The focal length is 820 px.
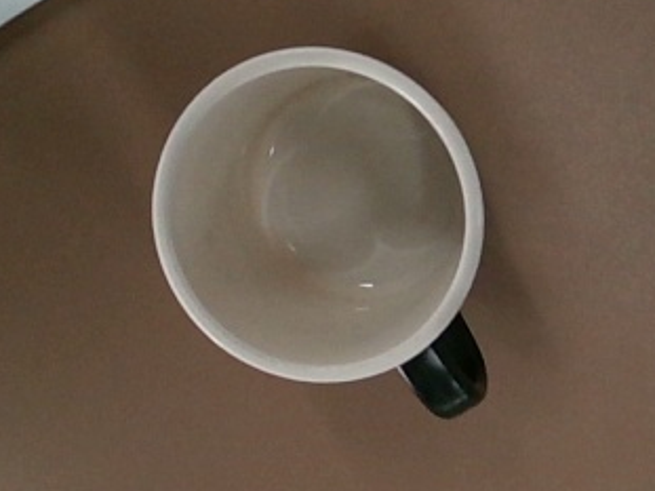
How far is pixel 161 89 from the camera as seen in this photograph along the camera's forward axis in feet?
1.06

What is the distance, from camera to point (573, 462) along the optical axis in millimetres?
316

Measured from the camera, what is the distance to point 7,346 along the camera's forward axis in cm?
35.5

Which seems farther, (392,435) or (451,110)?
(392,435)

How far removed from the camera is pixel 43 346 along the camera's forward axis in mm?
352

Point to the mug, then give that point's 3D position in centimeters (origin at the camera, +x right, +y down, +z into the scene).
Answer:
(321, 213), at (-0.2, -1.2, 31.9)

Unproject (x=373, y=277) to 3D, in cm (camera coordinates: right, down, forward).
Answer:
(1.9, 1.2, 31.7)

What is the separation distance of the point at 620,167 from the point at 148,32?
18.7 cm

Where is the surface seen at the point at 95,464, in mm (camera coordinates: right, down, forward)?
(-98, 93, 356)

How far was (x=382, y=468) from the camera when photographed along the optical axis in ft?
1.09

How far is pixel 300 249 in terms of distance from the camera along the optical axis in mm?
324

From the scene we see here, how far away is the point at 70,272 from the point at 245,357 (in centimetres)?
13.2

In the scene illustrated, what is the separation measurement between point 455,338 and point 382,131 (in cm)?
9.1

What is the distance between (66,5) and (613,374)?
0.26 metres

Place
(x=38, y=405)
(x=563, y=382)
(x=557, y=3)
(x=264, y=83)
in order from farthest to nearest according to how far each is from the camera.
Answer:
(x=38, y=405), (x=563, y=382), (x=557, y=3), (x=264, y=83)

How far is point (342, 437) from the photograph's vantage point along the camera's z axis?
33.3cm

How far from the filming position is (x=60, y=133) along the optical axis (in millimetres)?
335

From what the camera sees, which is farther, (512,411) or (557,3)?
(512,411)
